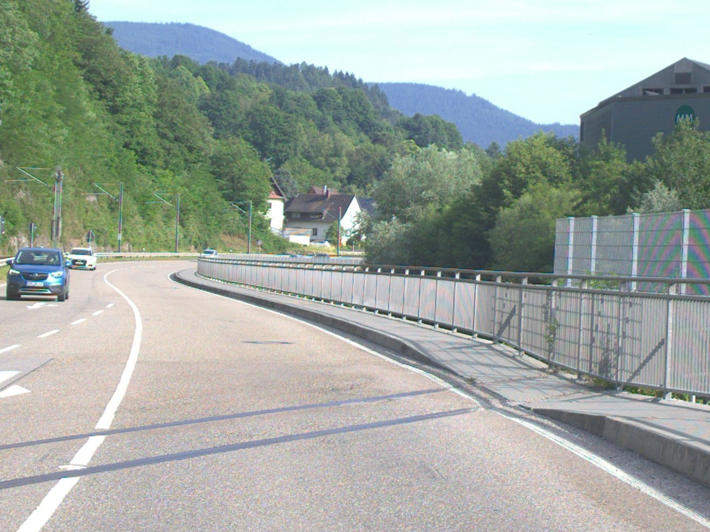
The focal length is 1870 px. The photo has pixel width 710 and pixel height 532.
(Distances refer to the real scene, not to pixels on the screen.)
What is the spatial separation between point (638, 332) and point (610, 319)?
157 centimetres

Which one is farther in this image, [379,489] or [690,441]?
[690,441]

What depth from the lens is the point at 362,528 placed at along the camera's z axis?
10.7m

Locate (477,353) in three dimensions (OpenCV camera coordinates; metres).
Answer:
(1.79, 1.29, 27.42)

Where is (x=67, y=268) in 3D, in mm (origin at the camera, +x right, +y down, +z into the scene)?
(-8634, 82, 55951)

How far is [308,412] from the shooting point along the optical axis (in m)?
17.9

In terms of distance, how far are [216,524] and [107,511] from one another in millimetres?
907

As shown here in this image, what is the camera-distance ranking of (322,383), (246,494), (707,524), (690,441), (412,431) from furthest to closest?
(322,383) > (412,431) > (690,441) > (246,494) > (707,524)

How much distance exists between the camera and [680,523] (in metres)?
11.1

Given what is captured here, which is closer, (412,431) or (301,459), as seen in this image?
(301,459)

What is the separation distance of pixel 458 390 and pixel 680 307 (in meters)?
2.71

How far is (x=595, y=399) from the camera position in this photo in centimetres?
2038

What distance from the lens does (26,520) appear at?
1084 centimetres

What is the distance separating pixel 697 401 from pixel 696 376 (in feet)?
0.85

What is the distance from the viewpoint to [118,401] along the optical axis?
1867 centimetres

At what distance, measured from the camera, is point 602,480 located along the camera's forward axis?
43.0 ft

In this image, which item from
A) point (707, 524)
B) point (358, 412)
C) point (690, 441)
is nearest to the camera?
point (707, 524)

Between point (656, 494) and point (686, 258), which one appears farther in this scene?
point (686, 258)

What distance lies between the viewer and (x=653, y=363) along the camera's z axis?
70.3ft

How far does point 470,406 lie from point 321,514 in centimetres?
823

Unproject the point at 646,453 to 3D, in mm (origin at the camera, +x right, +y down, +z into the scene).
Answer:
(2320, 1481, 14847)

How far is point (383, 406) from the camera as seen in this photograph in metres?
18.9

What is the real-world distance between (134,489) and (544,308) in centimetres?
1643
